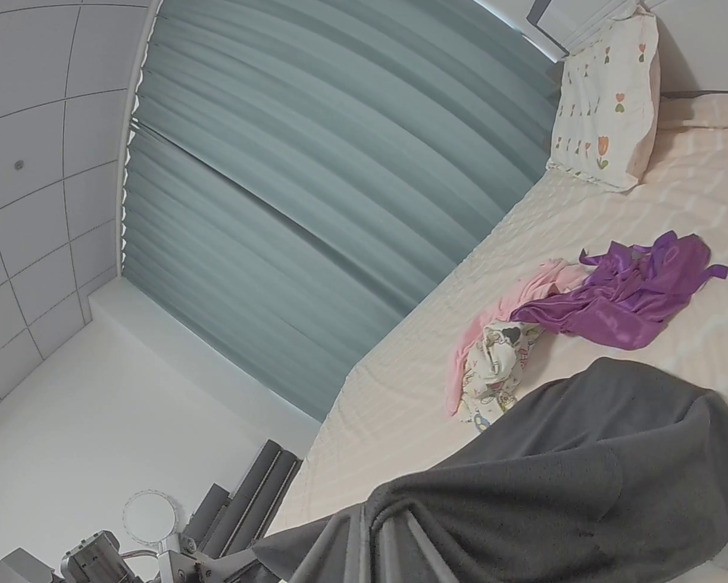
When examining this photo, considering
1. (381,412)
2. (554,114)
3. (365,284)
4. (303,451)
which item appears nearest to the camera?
(381,412)

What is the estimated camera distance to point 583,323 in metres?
0.407

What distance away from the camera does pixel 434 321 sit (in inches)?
47.09

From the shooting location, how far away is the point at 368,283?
6.730 feet

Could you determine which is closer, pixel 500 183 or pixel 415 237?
pixel 500 183

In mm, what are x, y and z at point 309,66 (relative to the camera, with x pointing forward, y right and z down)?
(1510, -285, -1225)

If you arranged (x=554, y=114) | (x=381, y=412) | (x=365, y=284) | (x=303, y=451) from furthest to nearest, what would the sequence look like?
(x=303, y=451)
(x=365, y=284)
(x=554, y=114)
(x=381, y=412)

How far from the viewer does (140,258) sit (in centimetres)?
268.0

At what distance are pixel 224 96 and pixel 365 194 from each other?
109.5 cm

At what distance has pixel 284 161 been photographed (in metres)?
1.816

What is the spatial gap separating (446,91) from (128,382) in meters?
3.530

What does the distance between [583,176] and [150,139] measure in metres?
2.669

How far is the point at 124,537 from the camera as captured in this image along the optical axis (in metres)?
1.666

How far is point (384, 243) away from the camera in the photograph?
1.890 metres

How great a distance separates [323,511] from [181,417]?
8.323 feet

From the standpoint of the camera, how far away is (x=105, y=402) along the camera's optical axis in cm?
232.0

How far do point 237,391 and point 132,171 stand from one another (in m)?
2.226

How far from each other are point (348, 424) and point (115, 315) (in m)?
2.847

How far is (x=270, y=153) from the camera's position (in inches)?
71.75

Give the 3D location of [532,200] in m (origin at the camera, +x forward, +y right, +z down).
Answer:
(1.094, 0.636, -0.362)

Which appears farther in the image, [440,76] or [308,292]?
[308,292]

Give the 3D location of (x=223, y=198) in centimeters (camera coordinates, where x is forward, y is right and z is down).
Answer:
(206.9, -97.9, -68.1)

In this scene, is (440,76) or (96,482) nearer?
(440,76)
